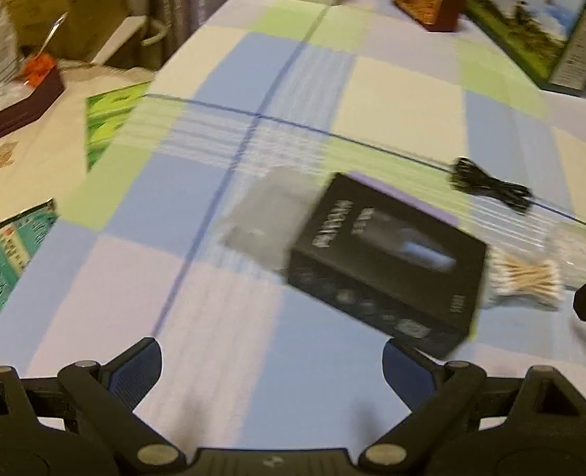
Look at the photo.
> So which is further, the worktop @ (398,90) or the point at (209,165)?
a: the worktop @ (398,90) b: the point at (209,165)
a: the worktop @ (398,90)
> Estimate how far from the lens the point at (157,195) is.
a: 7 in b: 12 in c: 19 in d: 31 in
b: 12 in
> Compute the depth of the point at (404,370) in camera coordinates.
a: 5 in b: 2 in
a: 5 in
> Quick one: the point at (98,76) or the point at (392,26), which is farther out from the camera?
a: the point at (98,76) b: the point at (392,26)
a: the point at (98,76)
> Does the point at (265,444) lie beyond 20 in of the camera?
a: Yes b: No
b: No
